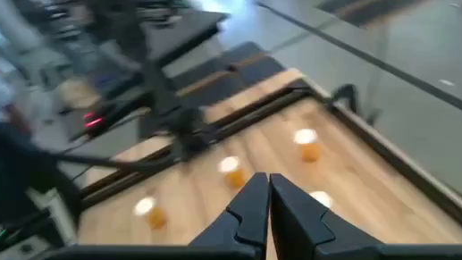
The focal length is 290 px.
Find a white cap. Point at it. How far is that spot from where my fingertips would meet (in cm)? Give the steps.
Where the fingertips would meet: pixel (270, 184), depth: about 10.9 cm
White cap: pixel (305, 136), depth: about 63.5 cm
Forward = object depth - fingertip depth = 63.5 - 10.9 = 52.6 cm
Right of the fingertips: about 12.7 cm
Down from the fingertips: about -1.5 cm
Straight-line distance = sqrt(forward^2 + right^2 + down^2) = sqrt(52.6^2 + 12.7^2 + (-1.5)^2) = 54.1 cm
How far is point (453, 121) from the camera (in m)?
1.68
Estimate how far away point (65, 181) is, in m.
0.77
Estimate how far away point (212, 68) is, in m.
3.20
